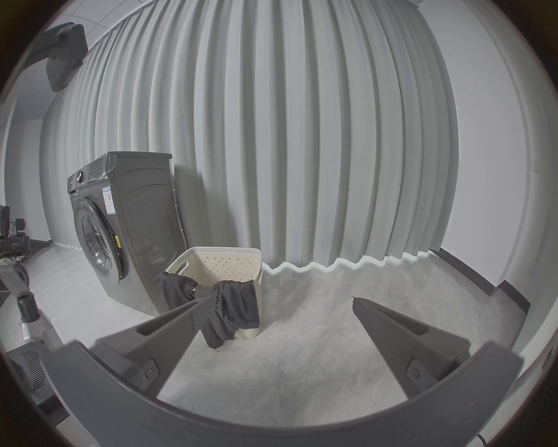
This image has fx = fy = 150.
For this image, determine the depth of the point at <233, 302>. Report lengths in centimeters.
43.9 centimeters
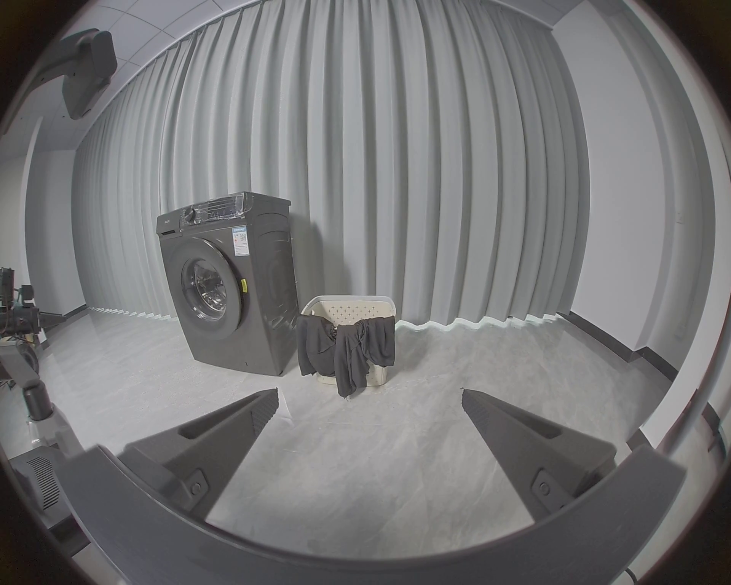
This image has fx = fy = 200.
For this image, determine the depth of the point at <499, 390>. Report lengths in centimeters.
74.4 centimeters
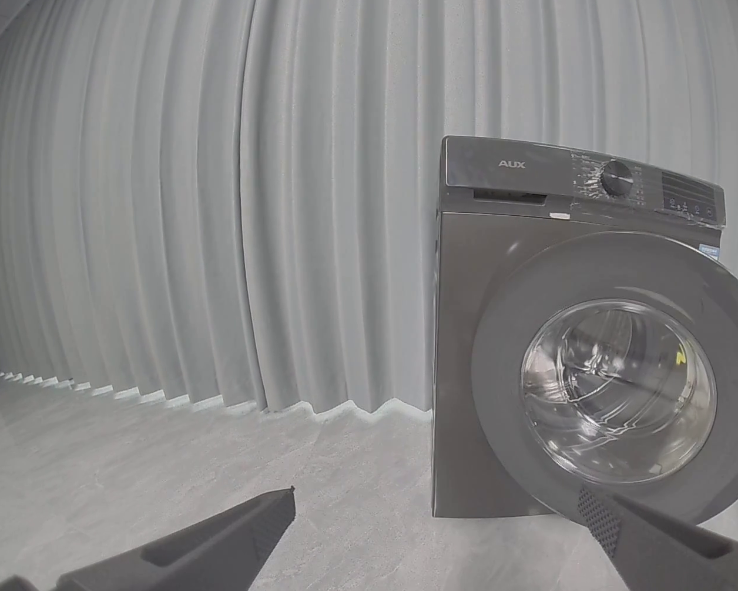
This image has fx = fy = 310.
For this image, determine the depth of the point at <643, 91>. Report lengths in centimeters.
72.1 centimeters
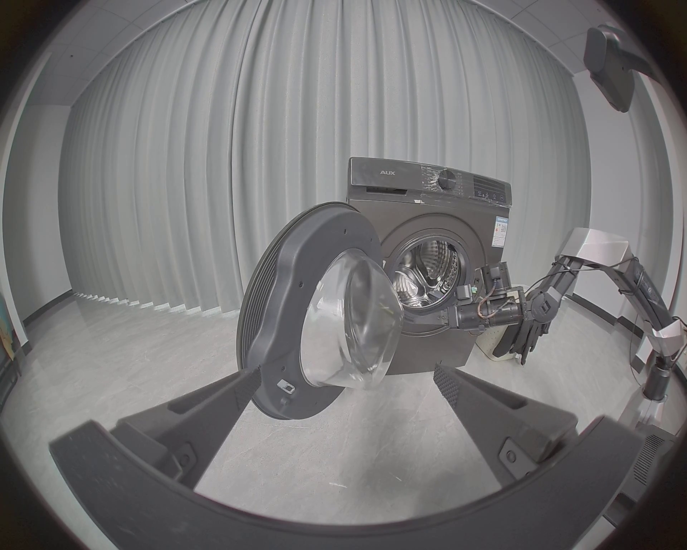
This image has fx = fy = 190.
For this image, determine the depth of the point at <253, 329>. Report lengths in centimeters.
22.0 centimeters
